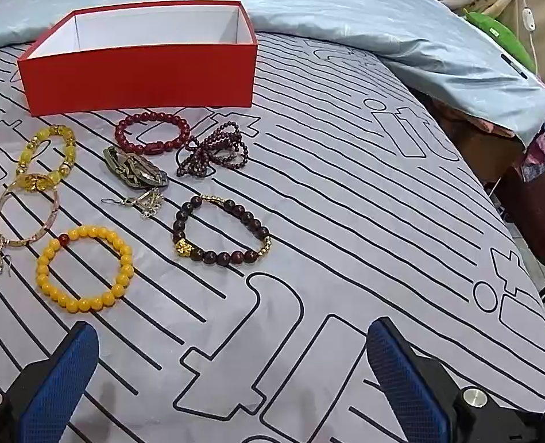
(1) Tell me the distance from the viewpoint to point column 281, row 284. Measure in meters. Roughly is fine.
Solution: 0.21 m
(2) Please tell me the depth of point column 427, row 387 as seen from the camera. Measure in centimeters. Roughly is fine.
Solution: 8 cm
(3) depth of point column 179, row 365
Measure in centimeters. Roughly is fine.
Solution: 16 cm
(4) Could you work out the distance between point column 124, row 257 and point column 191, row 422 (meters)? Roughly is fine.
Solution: 0.10 m
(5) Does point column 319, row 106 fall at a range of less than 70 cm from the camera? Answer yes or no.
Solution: yes
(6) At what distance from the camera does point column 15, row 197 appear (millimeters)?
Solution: 220 mm
